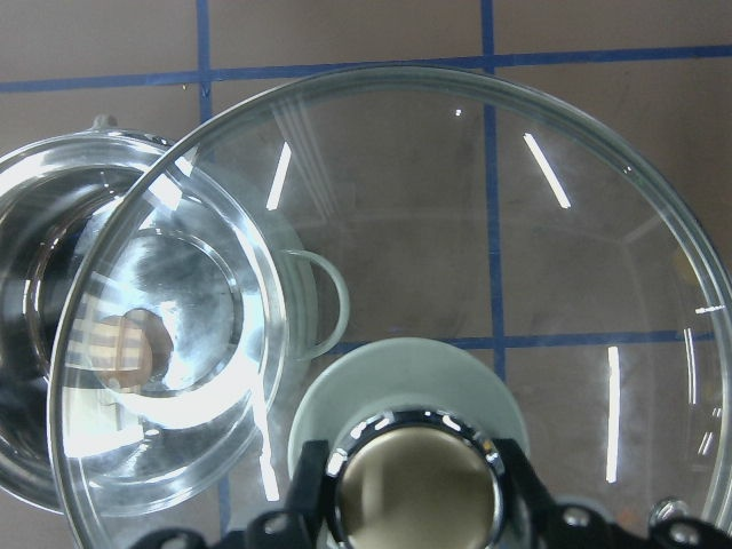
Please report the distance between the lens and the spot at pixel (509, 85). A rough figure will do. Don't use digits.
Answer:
Eighteen centimetres.
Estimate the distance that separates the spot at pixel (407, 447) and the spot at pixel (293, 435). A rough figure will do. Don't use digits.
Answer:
Four centimetres.
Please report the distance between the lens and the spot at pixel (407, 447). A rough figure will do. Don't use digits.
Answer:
Thirteen centimetres.
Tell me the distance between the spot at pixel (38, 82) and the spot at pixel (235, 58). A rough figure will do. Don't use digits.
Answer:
Seventeen centimetres.
